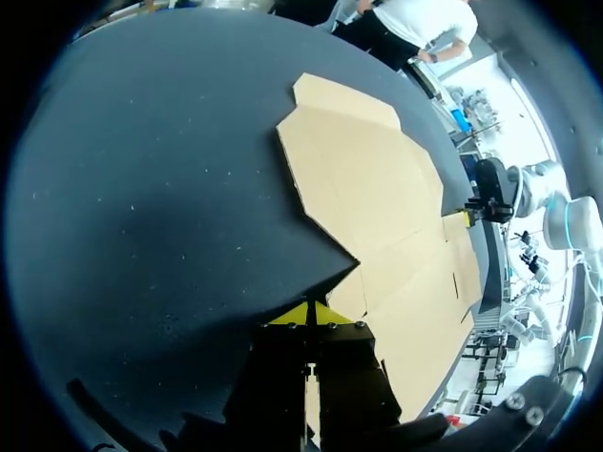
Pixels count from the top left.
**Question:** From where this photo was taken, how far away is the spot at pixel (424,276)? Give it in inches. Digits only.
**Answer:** 7.2

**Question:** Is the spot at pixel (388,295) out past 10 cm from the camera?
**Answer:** Yes

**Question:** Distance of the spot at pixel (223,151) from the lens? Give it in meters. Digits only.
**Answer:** 0.110

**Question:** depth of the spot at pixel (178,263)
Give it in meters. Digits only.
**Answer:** 0.084

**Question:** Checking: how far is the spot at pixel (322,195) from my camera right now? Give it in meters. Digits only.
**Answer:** 0.135

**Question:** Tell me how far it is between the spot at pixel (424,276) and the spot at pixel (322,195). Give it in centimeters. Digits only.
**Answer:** 14.7

